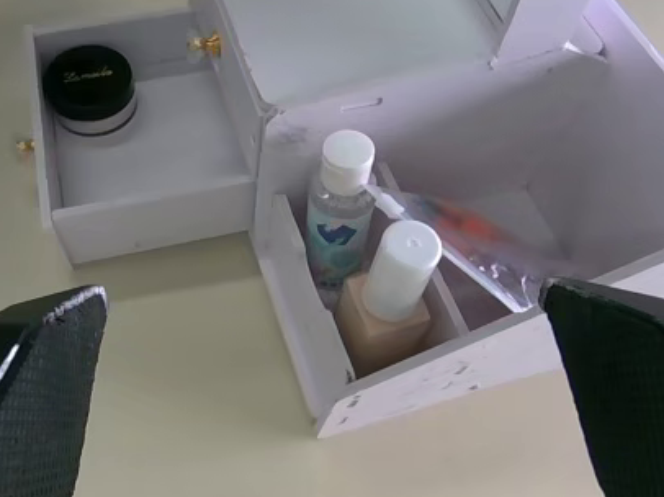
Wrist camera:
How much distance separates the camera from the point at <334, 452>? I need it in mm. Somewhere near 327 mm.
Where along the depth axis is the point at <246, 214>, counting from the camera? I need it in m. That's 0.358 m.
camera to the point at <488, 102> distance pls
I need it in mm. Maybe 326 mm.
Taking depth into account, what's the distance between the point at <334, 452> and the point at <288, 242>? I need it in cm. It comes to 10.9 cm.
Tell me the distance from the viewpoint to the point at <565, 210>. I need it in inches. Roughly 14.9 in.
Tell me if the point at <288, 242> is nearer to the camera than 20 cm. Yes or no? No.
